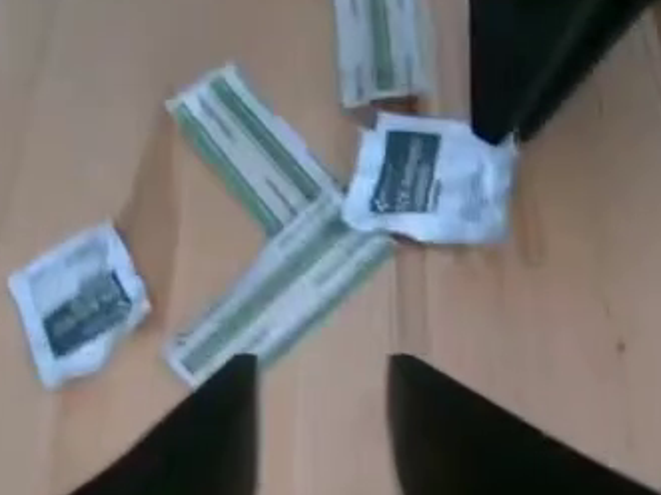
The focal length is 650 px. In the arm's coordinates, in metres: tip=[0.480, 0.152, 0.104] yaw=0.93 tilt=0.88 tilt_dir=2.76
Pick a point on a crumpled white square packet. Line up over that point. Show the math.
Crumpled white square packet: at (422, 178)
Where the gripper would land: (406, 479)
Offset right in the picture ≈ 0.016 m
Offset up in the picture ≈ 0.103 m
Picture right, in the arm's axes = (cos(yaw), sin(yaw)) = (cos(0.93), sin(0.93)) = (0.598, 0.802)
Picture up, in the arm's axes = (-sin(yaw), cos(yaw)) = (-0.802, 0.598)
Move = offset right × picture right + offset up × picture up = 0.016 × (0.598, 0.802) + 0.103 × (-0.802, 0.598) = (-0.073, 0.074) m
Target = tip + move = (0.480, 0.152) + (-0.073, 0.074) = (0.407, 0.226) m
Length of the move = √((-0.073)² + 0.074²) = 0.104 m
Lined up already (within 0.02 m)? 0.104 ≥ 0.02, so no
